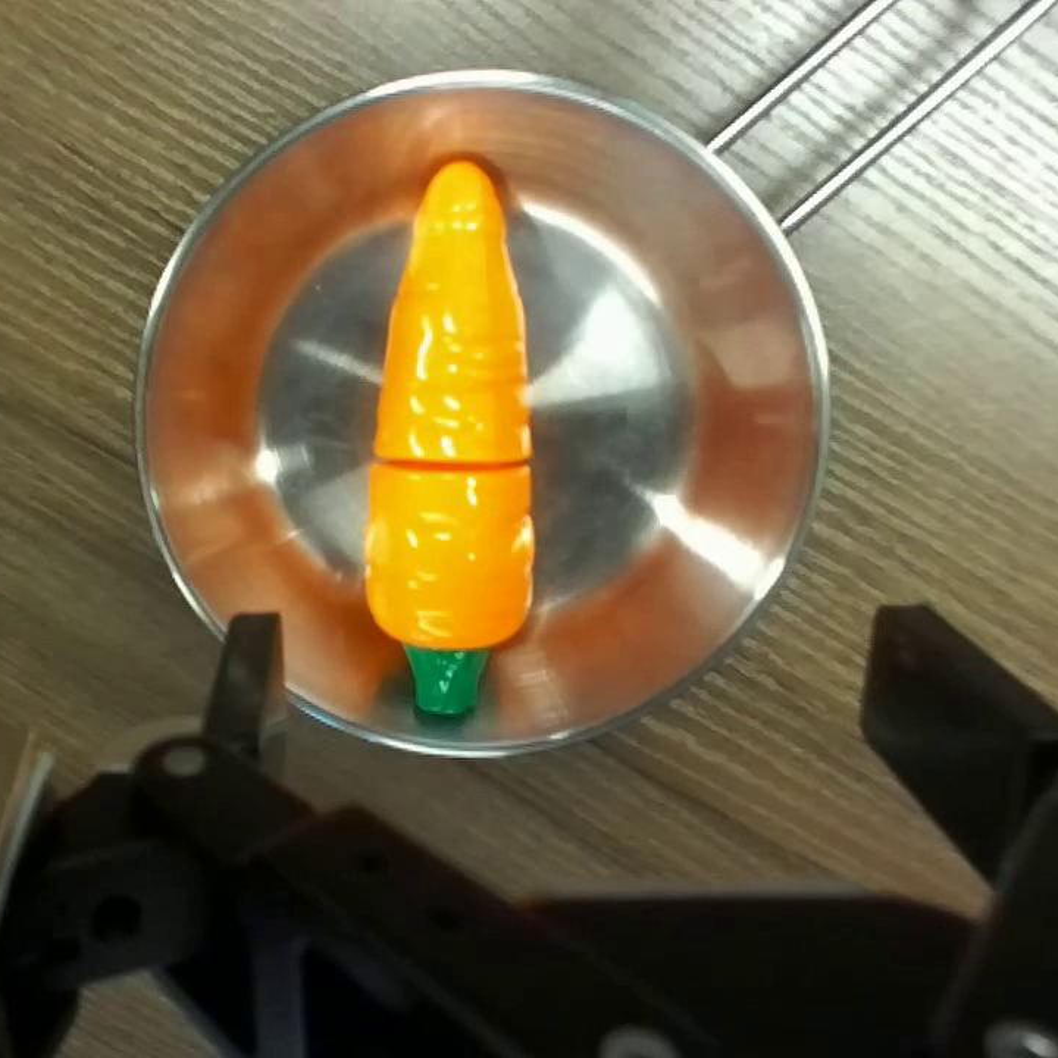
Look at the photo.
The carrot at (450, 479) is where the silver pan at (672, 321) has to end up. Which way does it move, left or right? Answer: Left.
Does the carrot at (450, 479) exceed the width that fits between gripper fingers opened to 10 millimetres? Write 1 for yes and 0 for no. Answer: 1
